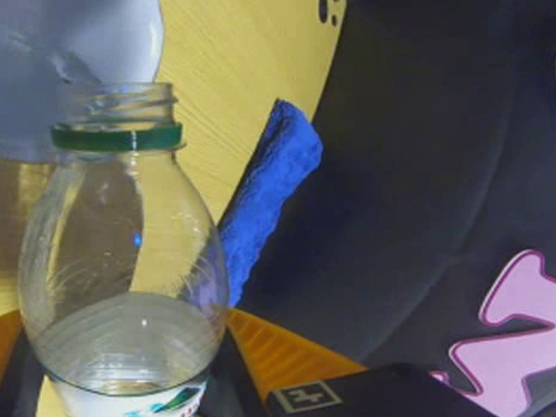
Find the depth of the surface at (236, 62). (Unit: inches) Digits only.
11.2
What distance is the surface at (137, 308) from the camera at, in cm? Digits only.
8.9
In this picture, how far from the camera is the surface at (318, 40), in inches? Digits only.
17.3
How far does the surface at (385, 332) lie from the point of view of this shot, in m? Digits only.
0.438
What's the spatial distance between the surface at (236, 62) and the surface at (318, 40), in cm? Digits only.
21.5
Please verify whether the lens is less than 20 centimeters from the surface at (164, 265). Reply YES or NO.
YES.
